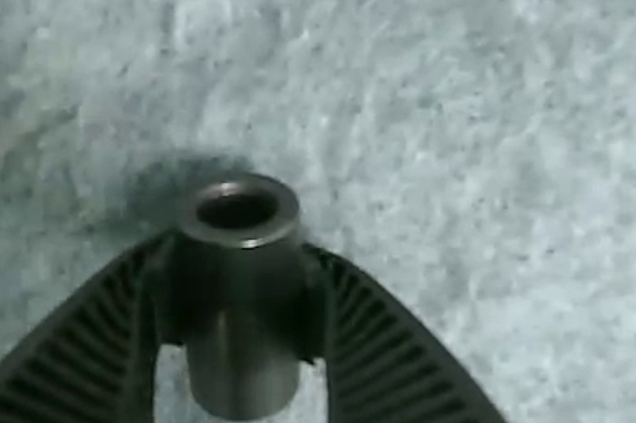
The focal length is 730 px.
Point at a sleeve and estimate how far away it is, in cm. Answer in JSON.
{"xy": [239, 315], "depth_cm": 10.8}
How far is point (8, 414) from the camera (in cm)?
8.4
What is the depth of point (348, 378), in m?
0.094
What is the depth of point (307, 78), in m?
0.131
